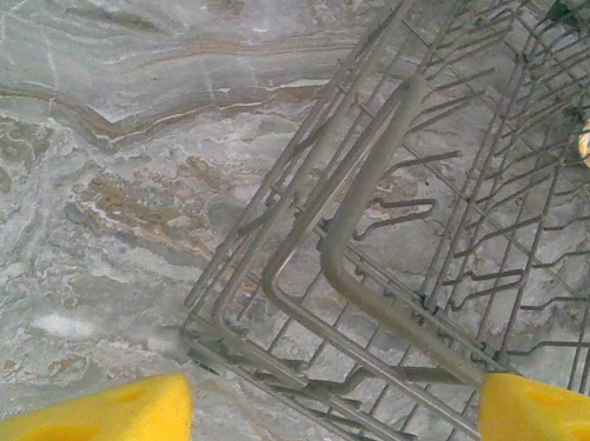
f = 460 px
**Along the line the hand is pointing, how far ahead of the fingertips does the rack at (417, 251) lie?**
11.8in more.

**How much lateral travel brings the tool tip in line with the rack at (417, 251)?**
Estimate: 3.0in right.

